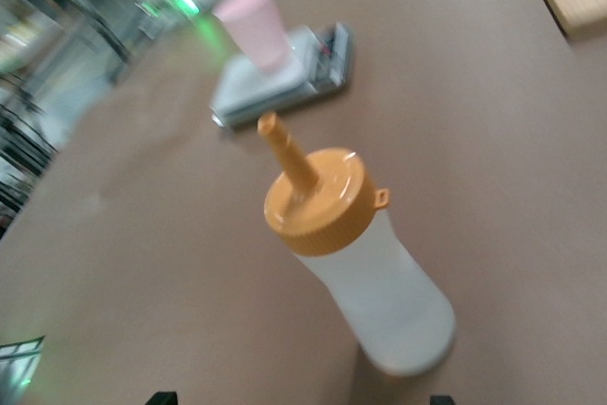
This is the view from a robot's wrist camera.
move needed by the fingertips to reach the orange nozzle, gripper frame
(A) 0 inches to the left; 4 inches up; 1 inch forward
(B) 0 inches to the left; 4 inches down; 1 inch forward

(A) 0 inches to the left; 4 inches up; 1 inch forward

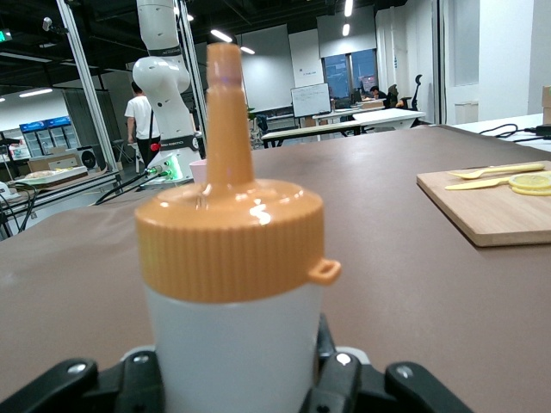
move needed by the fingertips to reach the wooden cutting board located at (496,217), gripper frame
(A) 11 inches to the right; 1 inch up; 10 inches forward
(B) 11 inches to the left; 1 inch up; 10 inches forward

(A) 11 inches to the right; 1 inch up; 10 inches forward

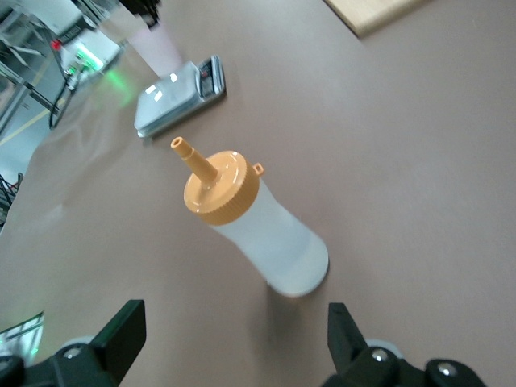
move needed by the fingertips to reach the orange nozzle located at (203,169), gripper frame
(A) 1 inch to the right; 3 inches up; 2 inches forward
(B) 1 inch to the right; 3 inches down; 2 inches forward
(C) 1 inch to the left; 3 inches down; 2 inches forward
(D) 1 inch to the left; 3 inches up; 2 inches forward

(D) 1 inch to the left; 3 inches up; 2 inches forward

